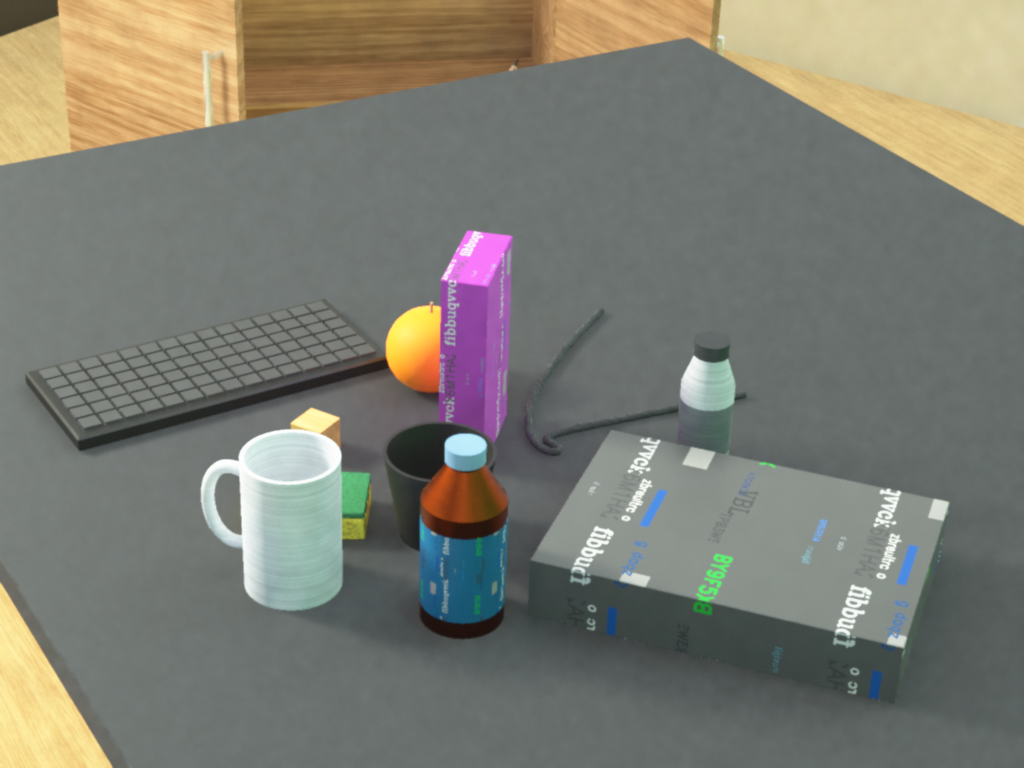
- Depth of the point at x=342, y=248 from the viewer?
- About 206 cm
- What's the depth of the box at x=476, y=333 in this frame?
- About 163 cm
- Estimate the distance between the camera and the bottle at x=707, y=395.
- About 164 cm
- Tell me the distance between the camera and the point at x=234, y=441.
- About 173 cm
